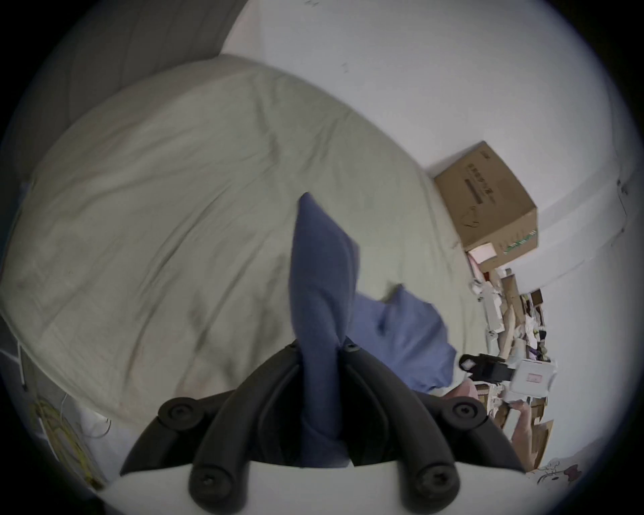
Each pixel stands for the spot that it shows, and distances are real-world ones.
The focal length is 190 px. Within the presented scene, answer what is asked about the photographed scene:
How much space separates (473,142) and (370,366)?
1458mm

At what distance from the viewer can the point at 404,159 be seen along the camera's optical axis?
83.7 cm

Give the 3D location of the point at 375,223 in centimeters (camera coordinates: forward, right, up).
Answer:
(39.6, 11.5, 7.6)

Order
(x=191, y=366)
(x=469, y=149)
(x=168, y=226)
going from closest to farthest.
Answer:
(x=191, y=366) → (x=168, y=226) → (x=469, y=149)

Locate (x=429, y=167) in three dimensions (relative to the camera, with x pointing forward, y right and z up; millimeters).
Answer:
(1065, 721, 617)

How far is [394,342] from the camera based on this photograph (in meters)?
0.275

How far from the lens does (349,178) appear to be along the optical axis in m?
0.412

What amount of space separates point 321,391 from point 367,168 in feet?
1.799

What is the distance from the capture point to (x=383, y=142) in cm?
75.5

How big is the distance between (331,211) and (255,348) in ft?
0.816

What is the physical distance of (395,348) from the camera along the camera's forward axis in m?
0.271

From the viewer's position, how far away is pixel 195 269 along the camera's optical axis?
0.173m

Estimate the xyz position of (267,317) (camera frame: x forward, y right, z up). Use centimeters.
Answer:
(20.0, -6.1, -6.5)

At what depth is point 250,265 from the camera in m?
0.212

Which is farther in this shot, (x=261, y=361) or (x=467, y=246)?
(x=467, y=246)

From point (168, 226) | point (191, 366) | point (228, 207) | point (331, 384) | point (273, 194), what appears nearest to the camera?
point (331, 384)

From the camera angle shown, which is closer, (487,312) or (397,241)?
(397,241)

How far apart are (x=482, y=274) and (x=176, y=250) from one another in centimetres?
153.9

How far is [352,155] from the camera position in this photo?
1.581 ft

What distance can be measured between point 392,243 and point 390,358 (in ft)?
0.800

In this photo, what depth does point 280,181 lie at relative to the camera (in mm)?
289

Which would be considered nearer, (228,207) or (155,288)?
(155,288)

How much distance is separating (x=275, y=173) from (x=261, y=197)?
0.211 ft
